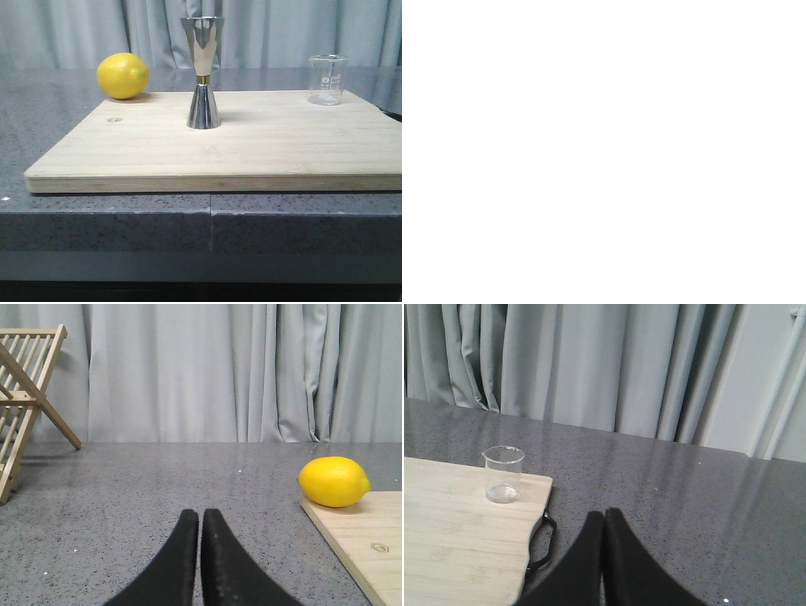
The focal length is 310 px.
Query: farther from camera: the point at (500,392) or the black handle at (542,540)?
Result: The point at (500,392).
Query: What's the distance to the point at (751,578) from the camera position in inches?
Result: 14.7 in.
Query: Could you estimate how far the point at (582,322) is from the camera in inches?
Result: 28.7 in.
Query: At what distance from the camera does the point at (504,527) appear in inches?
Result: 14.1 in.
Query: distance from camera to the point at (556,387) in inches?
Result: 31.3 in.
Query: Guess how far the point at (774,387) is from the lens. I need it in inches.
Result: 29.0 in.
Query: Is the point at (428,355) out past 10 in from the camera?
Result: Yep.
